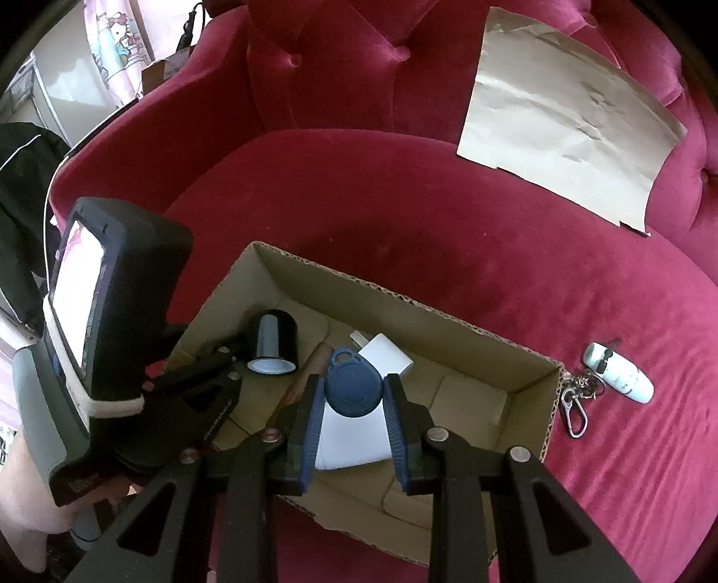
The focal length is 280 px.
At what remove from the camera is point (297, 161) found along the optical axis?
0.336 meters

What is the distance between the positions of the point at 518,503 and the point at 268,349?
159 mm

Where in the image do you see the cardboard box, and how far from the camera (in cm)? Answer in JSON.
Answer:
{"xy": [395, 310], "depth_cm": 15.5}

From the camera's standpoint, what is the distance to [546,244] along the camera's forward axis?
0.223m

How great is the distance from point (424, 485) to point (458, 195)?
0.921ft

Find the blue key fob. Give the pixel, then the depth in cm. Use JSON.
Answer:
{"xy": [352, 389], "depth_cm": 11.9}

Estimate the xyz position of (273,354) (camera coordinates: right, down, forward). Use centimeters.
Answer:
(-5.2, 2.9, 17.1)

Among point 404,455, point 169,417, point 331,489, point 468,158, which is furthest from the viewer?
point 468,158

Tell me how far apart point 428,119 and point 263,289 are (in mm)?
341

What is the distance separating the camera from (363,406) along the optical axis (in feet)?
0.385

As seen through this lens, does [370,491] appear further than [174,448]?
Yes

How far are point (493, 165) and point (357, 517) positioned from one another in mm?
379

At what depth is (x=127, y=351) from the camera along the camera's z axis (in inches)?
2.65

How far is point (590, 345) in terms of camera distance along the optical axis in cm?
16.3

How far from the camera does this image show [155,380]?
0.363 ft

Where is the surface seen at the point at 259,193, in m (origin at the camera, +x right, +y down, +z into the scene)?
(-0.120, -0.148, 0.311)

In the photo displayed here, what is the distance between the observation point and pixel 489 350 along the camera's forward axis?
5.40 inches

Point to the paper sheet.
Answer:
(570, 117)

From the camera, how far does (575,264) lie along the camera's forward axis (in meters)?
0.209

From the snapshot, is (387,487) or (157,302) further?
(387,487)

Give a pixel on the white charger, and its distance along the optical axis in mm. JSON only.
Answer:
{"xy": [349, 442], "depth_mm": 147}
